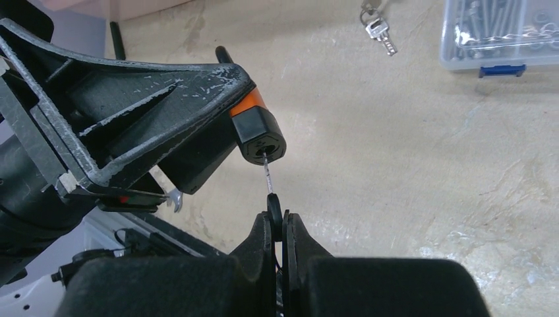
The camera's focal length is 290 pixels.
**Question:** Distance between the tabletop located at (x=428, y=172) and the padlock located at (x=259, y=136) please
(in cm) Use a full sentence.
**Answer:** The Euclidean distance from the tabletop located at (x=428, y=172) to the padlock located at (x=259, y=136) measures 19.5 centimetres.

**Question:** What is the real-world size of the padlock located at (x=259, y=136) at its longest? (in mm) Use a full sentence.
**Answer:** End to end, the padlock located at (x=259, y=136) spans about 38 millimetres.

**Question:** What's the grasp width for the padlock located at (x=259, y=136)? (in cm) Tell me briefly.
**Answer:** Width-wise, the padlock located at (x=259, y=136) comes in at 2.2 centimetres.

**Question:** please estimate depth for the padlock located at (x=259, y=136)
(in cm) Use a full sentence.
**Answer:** The distance between the lens and the padlock located at (x=259, y=136) is 14.0 centimetres.

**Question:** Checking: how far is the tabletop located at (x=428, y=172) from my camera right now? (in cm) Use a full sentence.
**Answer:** The camera sees the tabletop located at (x=428, y=172) at a depth of 26.7 centimetres.

